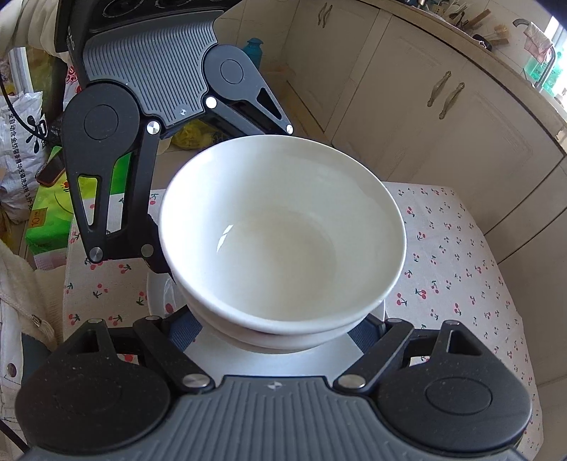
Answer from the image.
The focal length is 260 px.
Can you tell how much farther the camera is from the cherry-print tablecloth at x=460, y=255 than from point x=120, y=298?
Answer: 12.8 centimetres more distance.
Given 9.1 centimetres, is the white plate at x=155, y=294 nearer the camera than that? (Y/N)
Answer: N.
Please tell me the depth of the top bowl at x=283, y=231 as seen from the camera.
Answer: Around 15.1 centimetres.
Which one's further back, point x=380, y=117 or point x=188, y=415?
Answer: Point x=380, y=117 is farther.
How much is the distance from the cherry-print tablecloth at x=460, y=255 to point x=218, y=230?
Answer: ~35.7 centimetres
